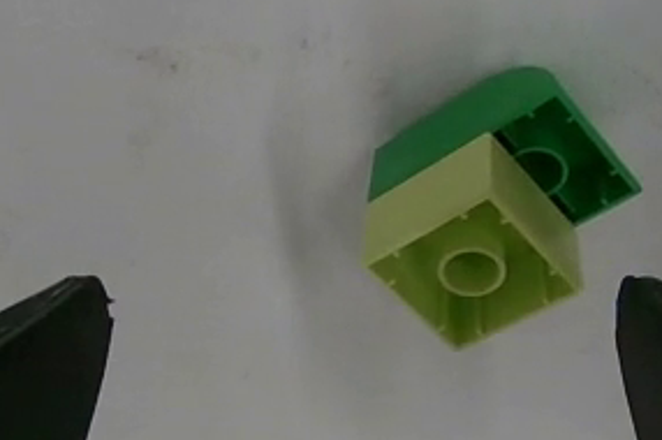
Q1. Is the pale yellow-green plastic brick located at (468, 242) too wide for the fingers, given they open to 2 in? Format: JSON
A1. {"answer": false}

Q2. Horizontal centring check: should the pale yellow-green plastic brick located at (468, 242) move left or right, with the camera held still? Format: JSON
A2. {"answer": "left"}

